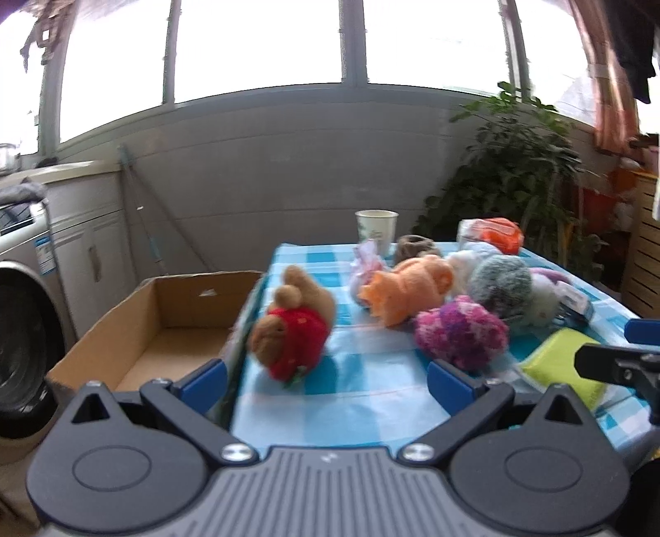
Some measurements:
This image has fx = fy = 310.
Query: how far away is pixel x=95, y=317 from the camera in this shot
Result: 36.3 in
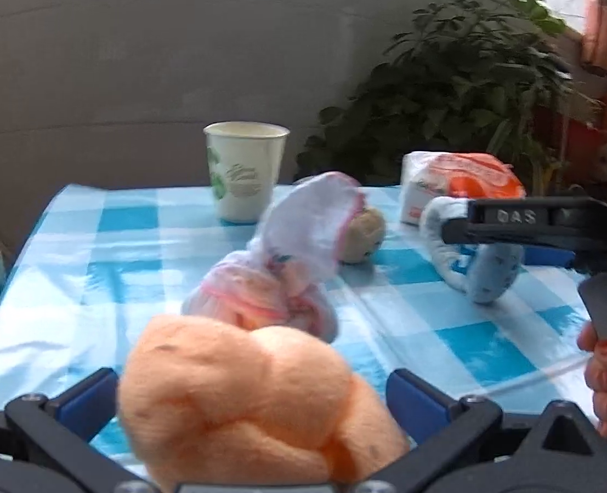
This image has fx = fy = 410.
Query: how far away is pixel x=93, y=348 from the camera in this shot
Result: 7.4 in
